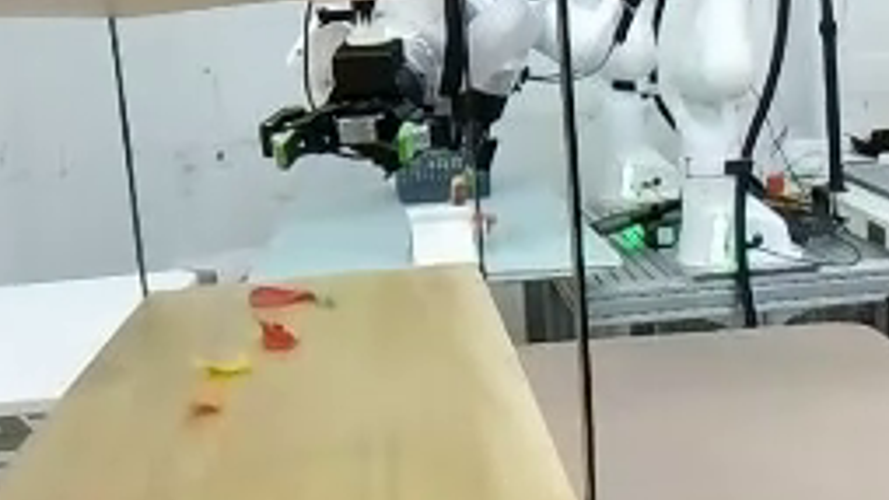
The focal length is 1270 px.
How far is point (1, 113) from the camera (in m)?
3.64
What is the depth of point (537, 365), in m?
1.11
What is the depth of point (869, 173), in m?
2.62
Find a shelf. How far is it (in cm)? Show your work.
Position in the image: (330, 449)
Endpoints: (18, 453), (538, 409)
Size in the image = √((538 − 18)² + (453 − 409)²) = 522 px
Actual size ≈ 19.6 cm
Distance = focal length × actual size / size in the image = 1270 × 19.6 / 522 = 47.7 cm
